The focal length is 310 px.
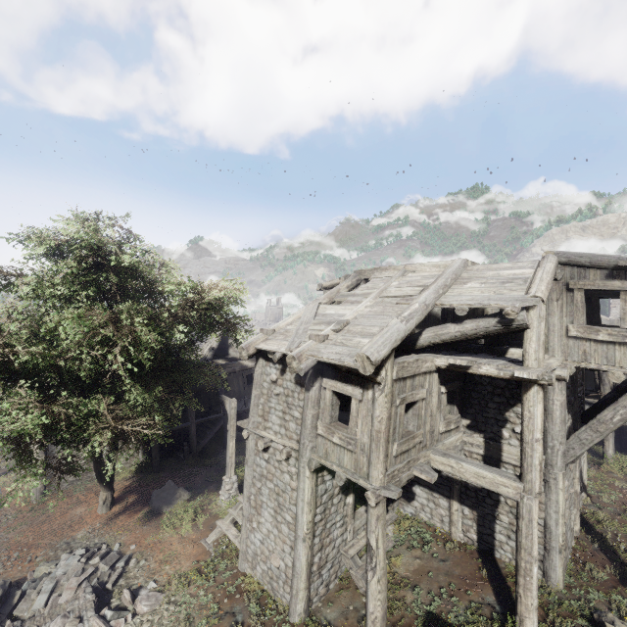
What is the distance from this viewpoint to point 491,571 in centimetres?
924

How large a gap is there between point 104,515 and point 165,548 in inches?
186

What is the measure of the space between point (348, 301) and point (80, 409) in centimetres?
963

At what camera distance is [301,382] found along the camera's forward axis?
30.4ft

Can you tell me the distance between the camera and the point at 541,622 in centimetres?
761

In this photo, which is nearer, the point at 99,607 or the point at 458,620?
the point at 458,620

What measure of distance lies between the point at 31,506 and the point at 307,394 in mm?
17670

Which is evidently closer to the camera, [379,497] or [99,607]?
[379,497]

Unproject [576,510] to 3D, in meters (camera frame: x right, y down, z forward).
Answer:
(8.48, 6.37, 10.11)

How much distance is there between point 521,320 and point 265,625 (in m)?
10.5

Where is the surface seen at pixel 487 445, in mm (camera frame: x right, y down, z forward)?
(5473, 4147, 9867)

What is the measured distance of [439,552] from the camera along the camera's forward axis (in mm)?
10078

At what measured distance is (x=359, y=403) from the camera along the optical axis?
7.84 m

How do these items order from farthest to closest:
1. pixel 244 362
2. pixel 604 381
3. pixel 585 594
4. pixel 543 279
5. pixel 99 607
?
pixel 244 362, pixel 604 381, pixel 99 607, pixel 585 594, pixel 543 279

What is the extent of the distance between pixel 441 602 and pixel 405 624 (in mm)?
1170

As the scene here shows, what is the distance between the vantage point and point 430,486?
1120cm

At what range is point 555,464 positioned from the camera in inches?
340

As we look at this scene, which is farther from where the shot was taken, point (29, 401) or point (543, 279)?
point (29, 401)

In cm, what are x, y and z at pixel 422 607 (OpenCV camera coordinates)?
(295, 795, 847)

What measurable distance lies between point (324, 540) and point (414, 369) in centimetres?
573

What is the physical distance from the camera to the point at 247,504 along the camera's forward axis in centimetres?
1051

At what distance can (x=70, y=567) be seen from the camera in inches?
441

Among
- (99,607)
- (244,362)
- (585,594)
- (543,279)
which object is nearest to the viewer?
(543,279)
